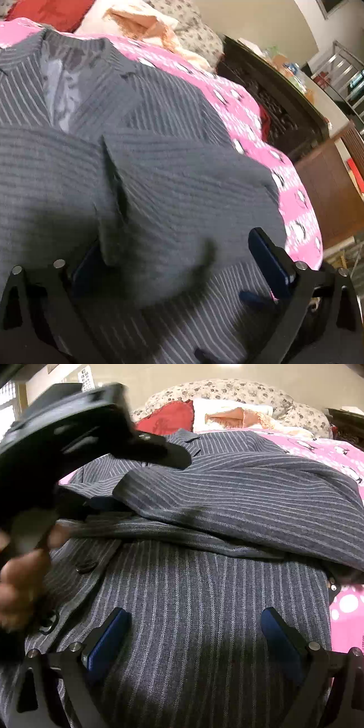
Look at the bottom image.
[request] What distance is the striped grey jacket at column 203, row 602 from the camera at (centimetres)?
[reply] Looks like 10.7 centimetres.
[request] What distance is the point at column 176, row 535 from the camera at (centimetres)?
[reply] Looks like 14.0 centimetres.
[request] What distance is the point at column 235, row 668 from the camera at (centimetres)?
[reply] Looks like 7.6 centimetres.
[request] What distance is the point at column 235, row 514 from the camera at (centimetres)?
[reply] Looks like 12.4 centimetres.
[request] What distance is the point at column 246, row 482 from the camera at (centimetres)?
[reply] Looks like 15.6 centimetres.
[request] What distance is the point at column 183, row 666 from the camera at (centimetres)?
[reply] Looks like 8.1 centimetres.
